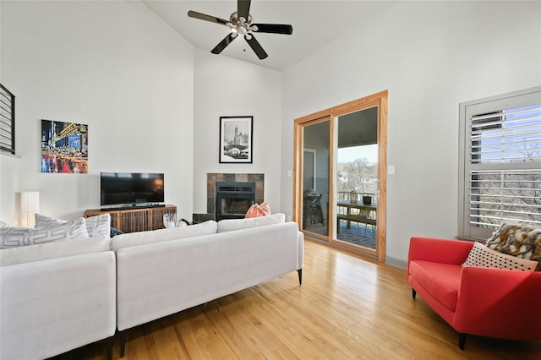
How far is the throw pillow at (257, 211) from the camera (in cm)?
290.2
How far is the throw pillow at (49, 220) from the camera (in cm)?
169.1
